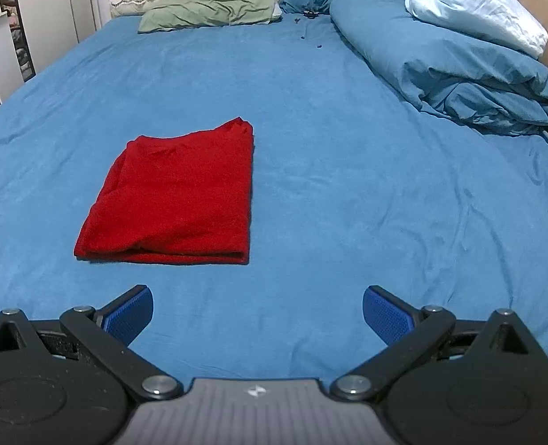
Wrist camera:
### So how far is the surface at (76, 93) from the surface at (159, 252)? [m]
0.798 metres

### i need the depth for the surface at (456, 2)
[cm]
61.0 centimetres

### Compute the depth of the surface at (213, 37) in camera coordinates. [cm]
127.7 centimetres

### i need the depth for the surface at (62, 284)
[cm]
36.3 centimetres

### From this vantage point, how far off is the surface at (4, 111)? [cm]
78.8 centimetres

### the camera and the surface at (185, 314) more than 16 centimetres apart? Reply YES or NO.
YES

